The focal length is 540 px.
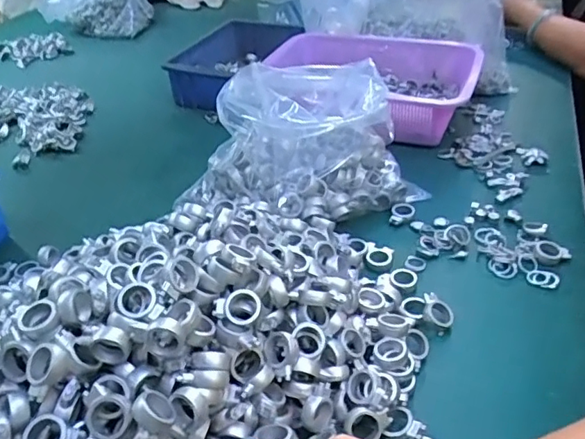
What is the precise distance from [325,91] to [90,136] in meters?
0.37

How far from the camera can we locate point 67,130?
80.3 centimetres

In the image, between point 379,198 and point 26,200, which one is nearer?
point 379,198

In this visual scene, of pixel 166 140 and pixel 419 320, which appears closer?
pixel 419 320

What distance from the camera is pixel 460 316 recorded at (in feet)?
1.62

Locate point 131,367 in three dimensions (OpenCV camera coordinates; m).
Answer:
(-0.105, 0.097, 0.355)

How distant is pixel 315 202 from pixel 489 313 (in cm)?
20.6

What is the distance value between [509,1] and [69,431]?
871 mm

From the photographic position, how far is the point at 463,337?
0.47 meters

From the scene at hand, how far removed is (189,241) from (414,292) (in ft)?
0.71

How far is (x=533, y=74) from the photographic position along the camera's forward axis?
83.7 cm

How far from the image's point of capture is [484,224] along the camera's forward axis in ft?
1.91

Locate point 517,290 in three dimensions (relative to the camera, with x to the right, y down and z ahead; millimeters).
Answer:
(212, 67, 512)

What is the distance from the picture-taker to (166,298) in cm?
37.2

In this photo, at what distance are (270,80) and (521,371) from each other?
0.39 metres

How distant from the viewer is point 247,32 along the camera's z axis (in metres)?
0.98

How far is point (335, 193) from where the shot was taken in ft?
1.95

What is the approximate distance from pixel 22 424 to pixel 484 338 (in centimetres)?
36.2

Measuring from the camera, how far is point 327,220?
1.862 feet

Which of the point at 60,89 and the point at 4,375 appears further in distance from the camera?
the point at 60,89

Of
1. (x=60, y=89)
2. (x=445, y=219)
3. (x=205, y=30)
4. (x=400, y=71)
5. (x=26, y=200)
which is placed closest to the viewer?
(x=445, y=219)

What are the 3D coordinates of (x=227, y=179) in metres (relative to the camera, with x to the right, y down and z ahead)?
(-0.071, -0.043, 0.594)

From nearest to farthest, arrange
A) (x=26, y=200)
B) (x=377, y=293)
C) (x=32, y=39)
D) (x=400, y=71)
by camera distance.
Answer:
(x=377, y=293), (x=26, y=200), (x=400, y=71), (x=32, y=39)
